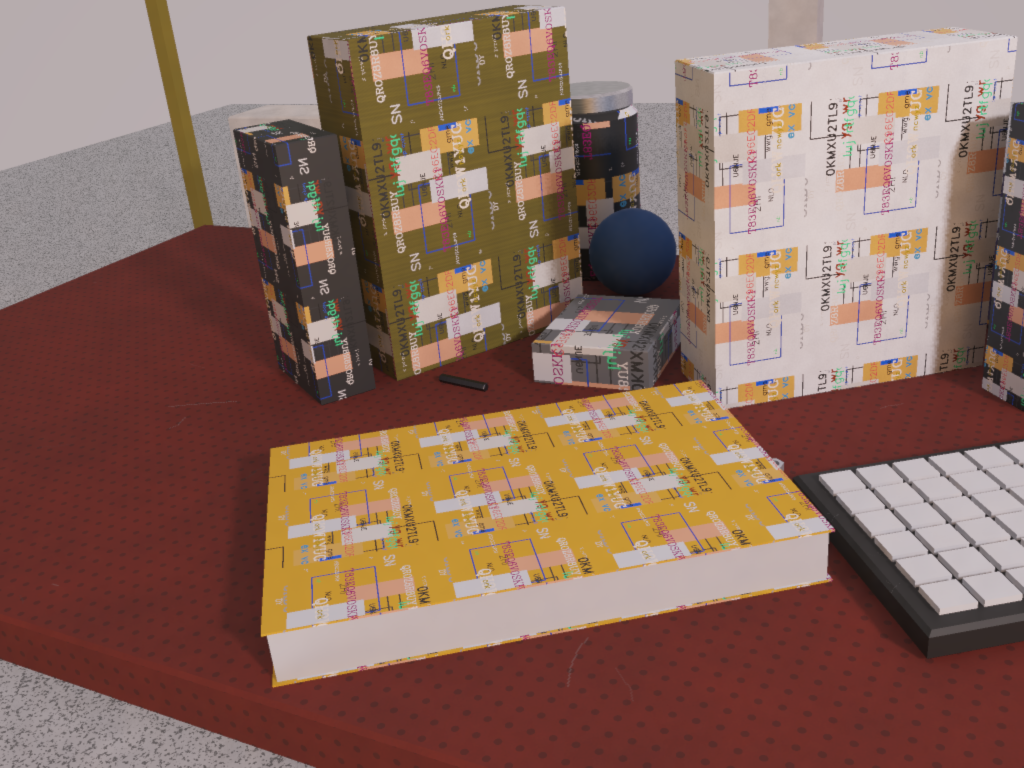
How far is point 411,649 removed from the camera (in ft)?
1.431

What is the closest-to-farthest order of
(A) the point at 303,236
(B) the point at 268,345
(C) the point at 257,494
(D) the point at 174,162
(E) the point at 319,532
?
(E) the point at 319,532 → (C) the point at 257,494 → (A) the point at 303,236 → (B) the point at 268,345 → (D) the point at 174,162

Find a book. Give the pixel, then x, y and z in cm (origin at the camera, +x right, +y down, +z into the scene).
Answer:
(523, 529), at (0.5, 6.6, 47.2)

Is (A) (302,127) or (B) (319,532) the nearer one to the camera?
(B) (319,532)

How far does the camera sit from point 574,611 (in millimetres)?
444

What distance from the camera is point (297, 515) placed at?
1.642ft

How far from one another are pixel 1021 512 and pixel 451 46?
16.45 inches

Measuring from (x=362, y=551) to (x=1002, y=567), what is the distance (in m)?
0.271

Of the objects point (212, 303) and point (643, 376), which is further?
point (212, 303)

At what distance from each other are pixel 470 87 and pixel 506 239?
4.15 inches

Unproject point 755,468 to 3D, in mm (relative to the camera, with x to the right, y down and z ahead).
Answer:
(117, 41, 504)

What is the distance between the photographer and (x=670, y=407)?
0.571 m

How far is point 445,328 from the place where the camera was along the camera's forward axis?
0.711 m

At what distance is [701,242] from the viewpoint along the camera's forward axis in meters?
0.600

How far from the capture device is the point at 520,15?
671 mm

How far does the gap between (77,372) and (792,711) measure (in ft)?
1.906

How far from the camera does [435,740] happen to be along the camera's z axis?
1.291ft

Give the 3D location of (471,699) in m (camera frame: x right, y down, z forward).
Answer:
(-0.016, 0.124, 0.412)
